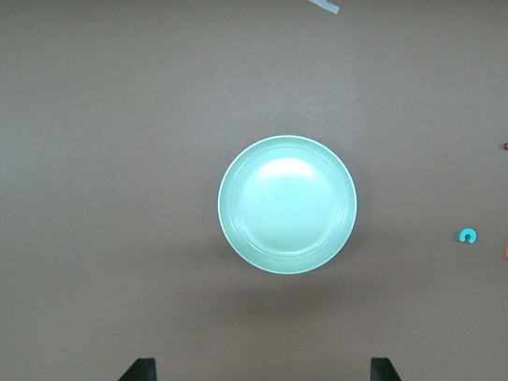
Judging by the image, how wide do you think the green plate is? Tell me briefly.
I'd estimate 8 inches.
